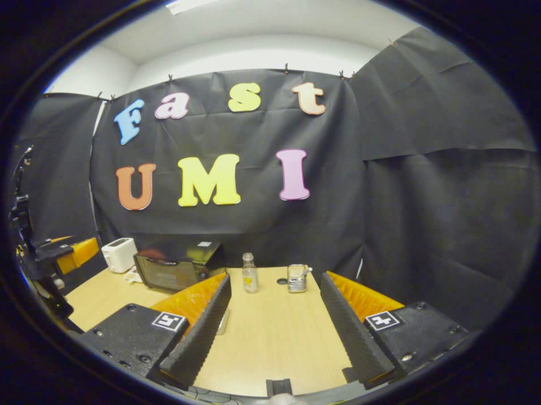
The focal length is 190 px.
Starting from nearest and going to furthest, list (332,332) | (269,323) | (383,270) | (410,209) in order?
(332,332) → (269,323) → (410,209) → (383,270)

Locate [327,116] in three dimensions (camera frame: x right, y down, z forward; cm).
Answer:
(32.8, -57.0, 89.5)

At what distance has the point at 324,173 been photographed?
3.056ft

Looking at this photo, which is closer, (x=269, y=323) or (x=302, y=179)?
(x=269, y=323)

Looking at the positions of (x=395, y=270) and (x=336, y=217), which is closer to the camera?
(x=395, y=270)

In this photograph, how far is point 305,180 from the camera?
3.017 feet

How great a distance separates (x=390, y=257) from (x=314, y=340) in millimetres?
599

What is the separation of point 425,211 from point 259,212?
0.784m

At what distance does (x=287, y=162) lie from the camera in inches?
35.81

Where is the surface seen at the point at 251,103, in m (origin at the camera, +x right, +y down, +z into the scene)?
(-0.112, -0.665, 0.916)

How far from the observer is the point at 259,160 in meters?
0.924

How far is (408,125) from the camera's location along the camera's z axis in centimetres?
52.9

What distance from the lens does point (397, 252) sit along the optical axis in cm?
65.1

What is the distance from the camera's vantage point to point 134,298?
0.473m

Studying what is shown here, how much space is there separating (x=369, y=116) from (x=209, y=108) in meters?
0.923

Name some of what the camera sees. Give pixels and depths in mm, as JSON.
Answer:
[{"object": "table", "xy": [271, 338], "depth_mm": 365}, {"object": "small metallic container", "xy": [297, 278], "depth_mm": 628}]

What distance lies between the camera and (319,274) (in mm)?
959

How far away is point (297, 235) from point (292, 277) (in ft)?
1.094
